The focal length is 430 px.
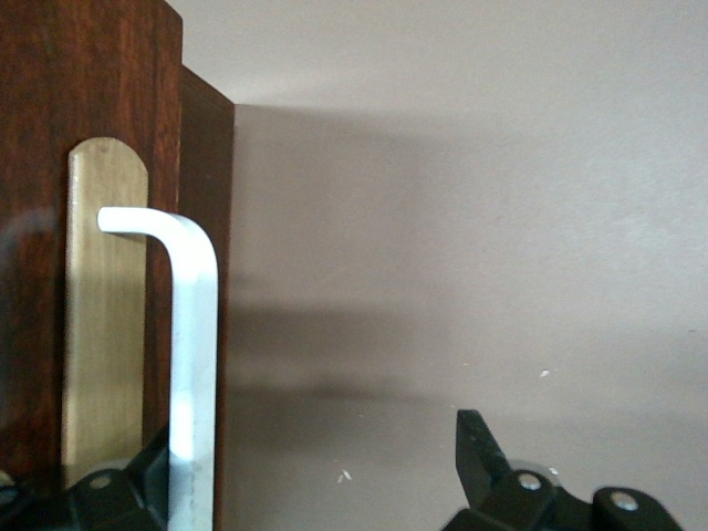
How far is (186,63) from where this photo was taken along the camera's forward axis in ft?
0.956

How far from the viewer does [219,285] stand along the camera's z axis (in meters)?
0.274

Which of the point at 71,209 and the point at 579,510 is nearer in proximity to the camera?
the point at 579,510

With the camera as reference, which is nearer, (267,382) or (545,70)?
(545,70)

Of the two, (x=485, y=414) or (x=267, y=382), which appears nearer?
(x=485, y=414)

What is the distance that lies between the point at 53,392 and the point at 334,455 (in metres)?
0.184

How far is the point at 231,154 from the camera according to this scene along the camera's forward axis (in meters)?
0.279

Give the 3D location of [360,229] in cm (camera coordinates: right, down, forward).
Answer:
(0.2, -2.5, 26.4)

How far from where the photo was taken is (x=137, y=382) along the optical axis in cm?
14.1

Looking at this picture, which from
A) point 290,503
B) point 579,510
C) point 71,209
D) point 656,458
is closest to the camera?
point 579,510

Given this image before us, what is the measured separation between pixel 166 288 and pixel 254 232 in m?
0.131

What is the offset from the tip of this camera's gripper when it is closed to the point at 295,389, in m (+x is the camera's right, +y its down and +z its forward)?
(-0.029, 0.014, 0.110)

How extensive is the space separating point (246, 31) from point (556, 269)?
0.246 m

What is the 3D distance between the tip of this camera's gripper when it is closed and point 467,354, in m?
0.113

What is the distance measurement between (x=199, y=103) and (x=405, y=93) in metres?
0.120

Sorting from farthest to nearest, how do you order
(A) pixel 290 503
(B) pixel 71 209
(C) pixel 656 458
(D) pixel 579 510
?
(A) pixel 290 503
(C) pixel 656 458
(B) pixel 71 209
(D) pixel 579 510

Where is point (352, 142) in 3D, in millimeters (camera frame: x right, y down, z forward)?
(-3, -79, 265)

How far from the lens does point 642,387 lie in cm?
22.7

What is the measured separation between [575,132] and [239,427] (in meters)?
0.273

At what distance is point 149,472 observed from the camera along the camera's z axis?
0.114 metres

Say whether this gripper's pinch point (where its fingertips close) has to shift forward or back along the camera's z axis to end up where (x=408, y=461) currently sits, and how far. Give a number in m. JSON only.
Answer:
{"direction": "forward", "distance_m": 0.093}

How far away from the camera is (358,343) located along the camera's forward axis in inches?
10.41

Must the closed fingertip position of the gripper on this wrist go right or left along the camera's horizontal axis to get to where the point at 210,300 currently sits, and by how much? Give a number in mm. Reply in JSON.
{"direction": "left", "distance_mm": 32}

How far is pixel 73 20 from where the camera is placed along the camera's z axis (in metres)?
0.124

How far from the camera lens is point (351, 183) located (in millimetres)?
265

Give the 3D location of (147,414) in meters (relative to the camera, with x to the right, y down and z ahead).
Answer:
(-0.073, 0.050, 0.148)

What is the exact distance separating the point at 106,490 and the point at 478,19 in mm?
277
